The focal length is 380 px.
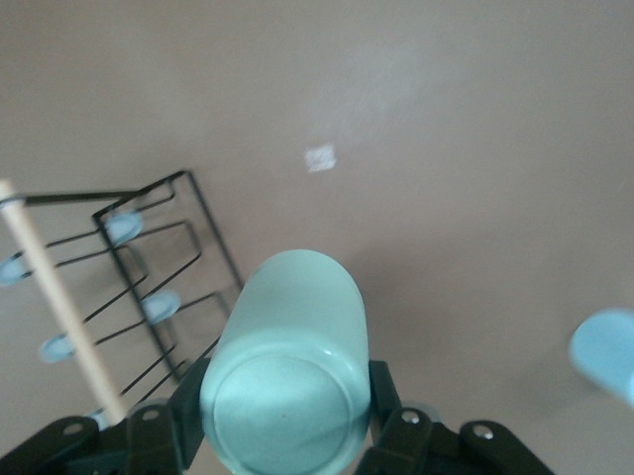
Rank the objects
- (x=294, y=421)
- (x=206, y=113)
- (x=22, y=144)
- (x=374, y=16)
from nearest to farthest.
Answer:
(x=294, y=421)
(x=374, y=16)
(x=206, y=113)
(x=22, y=144)

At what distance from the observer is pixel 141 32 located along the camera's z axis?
1.335 feet

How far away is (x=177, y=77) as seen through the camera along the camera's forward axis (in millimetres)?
410

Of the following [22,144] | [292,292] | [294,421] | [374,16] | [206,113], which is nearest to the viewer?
[294,421]

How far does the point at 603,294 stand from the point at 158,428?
0.443m

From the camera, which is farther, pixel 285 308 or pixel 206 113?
pixel 206 113

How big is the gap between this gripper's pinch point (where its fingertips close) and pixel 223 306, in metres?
0.300

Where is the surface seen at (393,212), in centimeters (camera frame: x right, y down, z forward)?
(7.8, -2.8, 40.6)

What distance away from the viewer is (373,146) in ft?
1.305

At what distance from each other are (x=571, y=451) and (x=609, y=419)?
5.5 centimetres

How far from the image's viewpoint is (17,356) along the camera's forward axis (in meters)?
0.489

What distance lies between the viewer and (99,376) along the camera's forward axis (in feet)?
0.931

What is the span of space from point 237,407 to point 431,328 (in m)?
0.342

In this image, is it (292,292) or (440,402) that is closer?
(292,292)

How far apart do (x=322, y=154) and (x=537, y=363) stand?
1.061ft

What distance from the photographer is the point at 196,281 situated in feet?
1.458

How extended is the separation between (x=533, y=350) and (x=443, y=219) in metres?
0.174

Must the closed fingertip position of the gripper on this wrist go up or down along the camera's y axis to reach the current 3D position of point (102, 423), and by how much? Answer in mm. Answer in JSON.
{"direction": "down", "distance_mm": 90}

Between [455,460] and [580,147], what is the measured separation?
381 mm

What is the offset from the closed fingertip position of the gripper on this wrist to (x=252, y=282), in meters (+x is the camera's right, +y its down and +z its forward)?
(-0.020, -0.040, 0.012)

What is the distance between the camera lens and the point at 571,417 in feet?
1.365

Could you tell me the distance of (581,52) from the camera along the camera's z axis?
361 mm

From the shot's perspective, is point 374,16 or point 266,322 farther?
point 374,16

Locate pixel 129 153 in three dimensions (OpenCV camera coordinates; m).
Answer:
(-0.214, -0.096, 0.429)

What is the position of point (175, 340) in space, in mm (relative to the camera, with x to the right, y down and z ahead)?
(-173, 123, 460)

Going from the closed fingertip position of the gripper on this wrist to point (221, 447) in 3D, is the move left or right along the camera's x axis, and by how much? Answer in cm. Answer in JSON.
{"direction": "left", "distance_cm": 1.9}

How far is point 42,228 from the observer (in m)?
0.455
